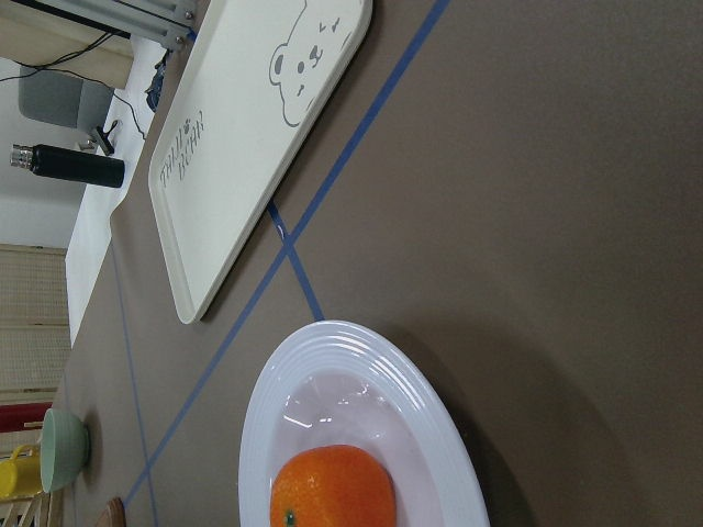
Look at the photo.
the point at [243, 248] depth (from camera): 0.473 metres
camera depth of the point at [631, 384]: 0.203 metres
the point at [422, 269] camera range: 0.296 metres
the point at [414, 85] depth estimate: 0.313 metres
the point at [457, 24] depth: 0.289 metres
